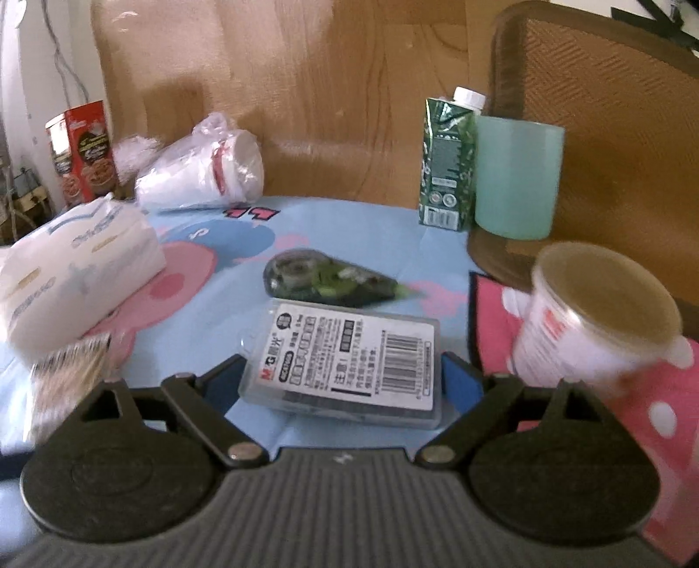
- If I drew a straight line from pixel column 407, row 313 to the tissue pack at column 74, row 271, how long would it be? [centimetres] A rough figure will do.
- Approx. 24 cm
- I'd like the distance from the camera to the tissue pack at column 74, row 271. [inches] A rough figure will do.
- Approx. 7 in
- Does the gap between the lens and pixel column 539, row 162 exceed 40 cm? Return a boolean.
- False
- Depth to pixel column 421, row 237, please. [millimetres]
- Approx. 271 mm
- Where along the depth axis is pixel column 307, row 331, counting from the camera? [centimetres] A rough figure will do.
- Approx. 13 cm
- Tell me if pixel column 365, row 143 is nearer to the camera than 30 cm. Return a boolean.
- False
